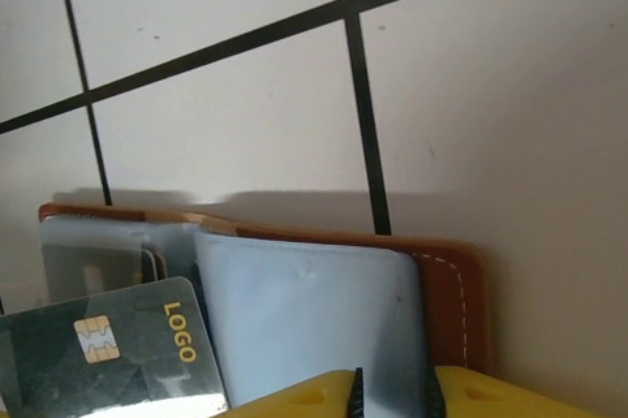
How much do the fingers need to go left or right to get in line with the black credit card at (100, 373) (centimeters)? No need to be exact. 7 left
